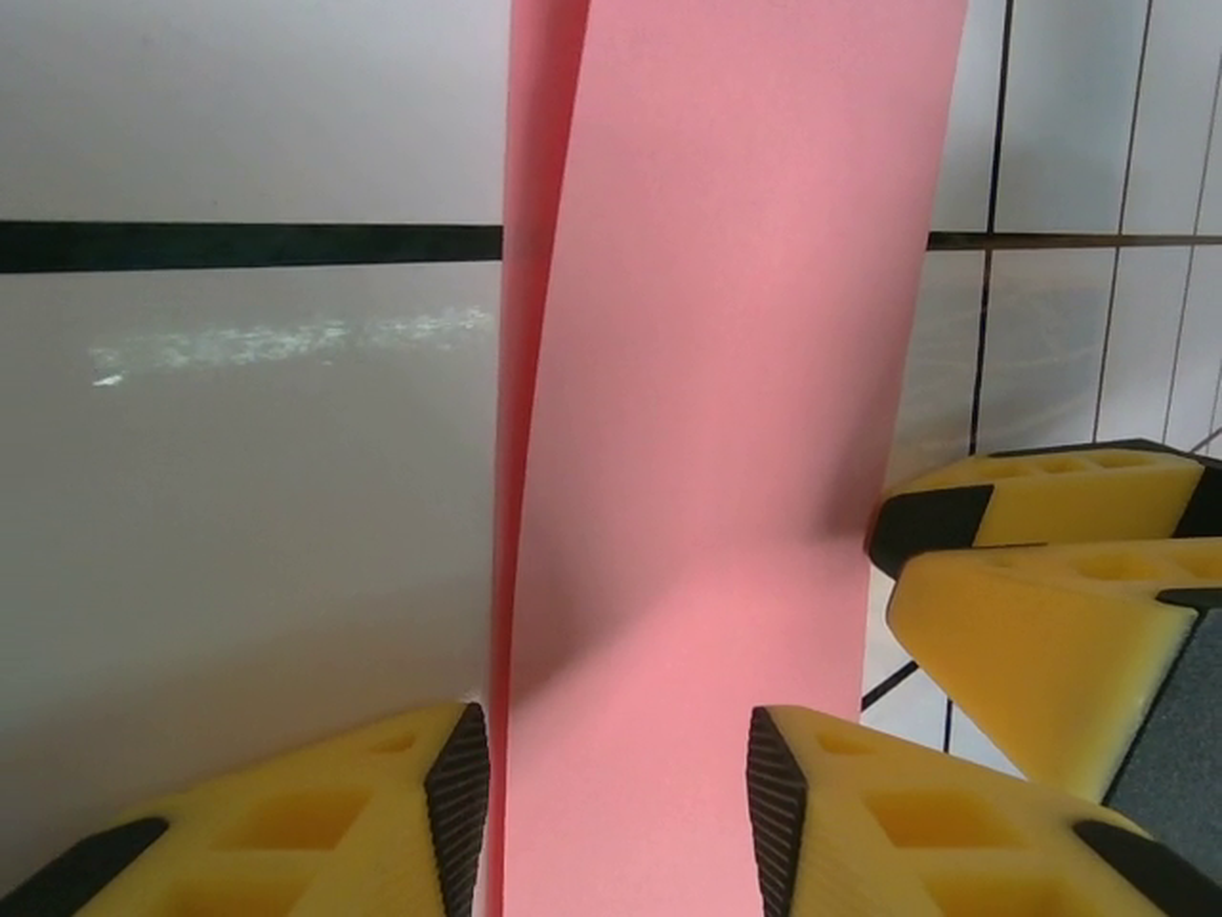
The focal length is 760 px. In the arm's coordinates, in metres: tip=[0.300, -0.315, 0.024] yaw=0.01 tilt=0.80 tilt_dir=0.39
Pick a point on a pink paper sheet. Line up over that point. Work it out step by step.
Pink paper sheet: pixel (757, 142)
Where the gripper would land: (544, 696)
Offset right in the image ≈ 0.041 m
Offset up in the image ≈ 0.078 m
Image right, in the arm's axes = (cos(yaw), sin(yaw)) = (cos(0.01), sin(0.01)) = (1.000, 0.010)
Image up, in the arm's axes = (-sin(yaw), cos(yaw)) = (-0.010, 1.000)
Move = offset right × image right + offset up × image up = 0.041 × (1.000, 0.010) + 0.078 × (-0.010, 1.000) = (0.040, 0.078) m
Target = tip + move = (0.300, -0.315) + (0.040, 0.078) = (0.340, -0.237) m
Length of the move = √(0.040² + 0.078²) = 0.088 m
Lined up before moving (within 0.02 m)? 0.088 ≥ 0.02, so no
